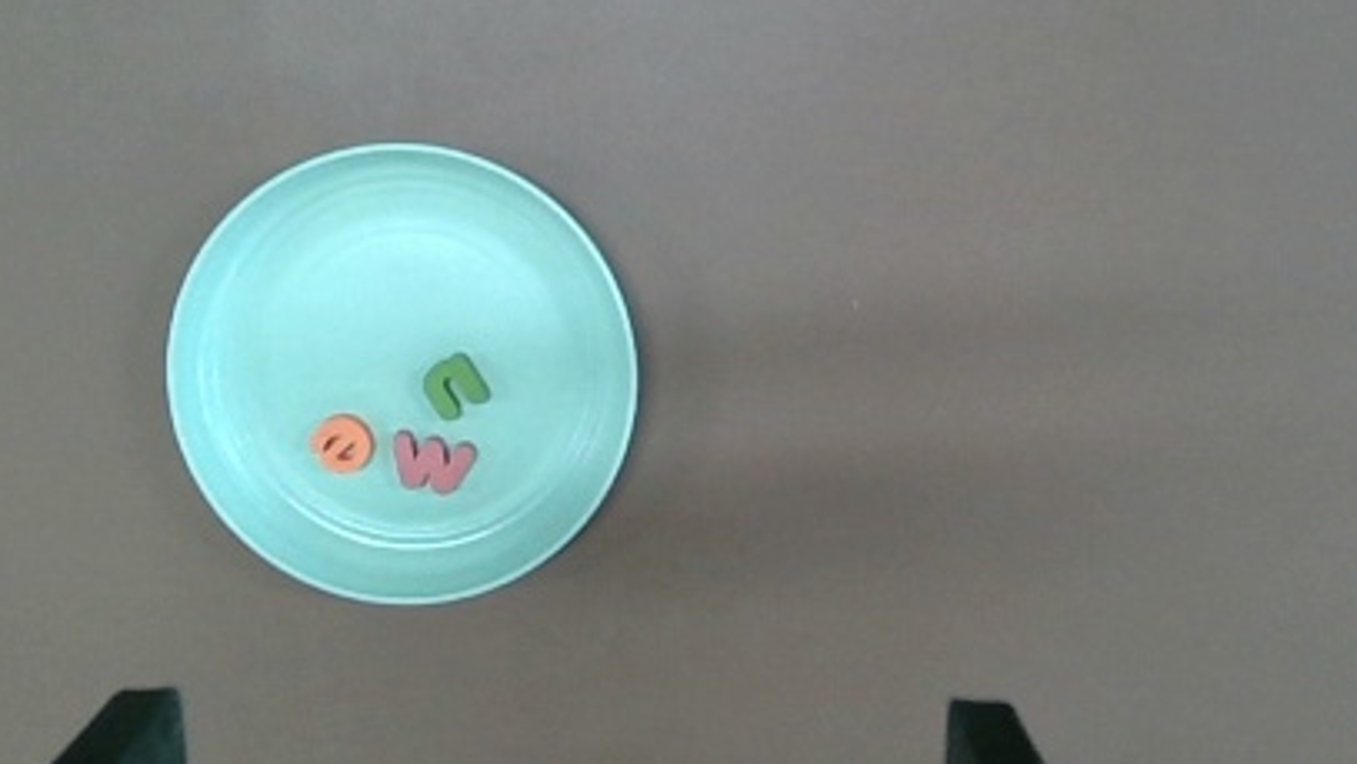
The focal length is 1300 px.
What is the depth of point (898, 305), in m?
0.563
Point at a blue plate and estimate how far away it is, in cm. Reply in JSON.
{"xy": [398, 365], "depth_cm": 56.4}
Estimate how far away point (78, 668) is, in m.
0.585
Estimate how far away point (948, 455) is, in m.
0.570
